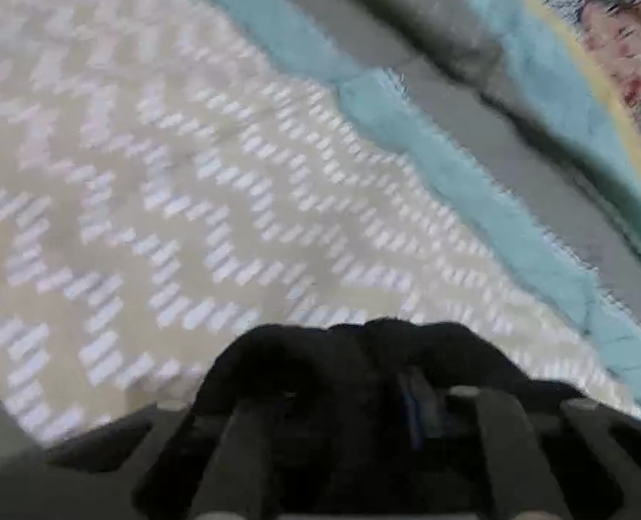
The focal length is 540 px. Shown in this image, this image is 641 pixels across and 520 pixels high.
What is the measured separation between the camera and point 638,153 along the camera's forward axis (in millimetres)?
443

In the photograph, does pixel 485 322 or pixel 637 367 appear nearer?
pixel 485 322

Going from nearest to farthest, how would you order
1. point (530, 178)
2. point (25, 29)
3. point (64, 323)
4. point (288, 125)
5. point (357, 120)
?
point (64, 323) < point (25, 29) < point (288, 125) < point (357, 120) < point (530, 178)

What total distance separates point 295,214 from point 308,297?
0.151 feet

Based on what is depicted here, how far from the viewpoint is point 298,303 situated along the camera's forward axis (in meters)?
0.205

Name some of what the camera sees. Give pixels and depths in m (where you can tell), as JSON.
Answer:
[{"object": "bed", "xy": [113, 149], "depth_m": 0.206}, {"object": "black pants", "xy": [337, 359]}]

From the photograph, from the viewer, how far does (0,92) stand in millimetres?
189

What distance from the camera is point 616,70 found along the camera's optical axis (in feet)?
1.567

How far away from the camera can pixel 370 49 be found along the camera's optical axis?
40.3 cm

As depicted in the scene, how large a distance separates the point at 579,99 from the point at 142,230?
42.5 cm

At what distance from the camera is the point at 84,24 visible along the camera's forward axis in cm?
24.4

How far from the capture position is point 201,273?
19.3cm

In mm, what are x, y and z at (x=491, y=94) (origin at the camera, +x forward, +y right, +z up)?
(456, 154, 150)

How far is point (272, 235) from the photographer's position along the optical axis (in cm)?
22.4

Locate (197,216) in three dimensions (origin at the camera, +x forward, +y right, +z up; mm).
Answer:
(209, -49, 17)

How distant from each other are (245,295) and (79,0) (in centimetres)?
19.8

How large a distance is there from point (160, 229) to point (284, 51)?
186 millimetres
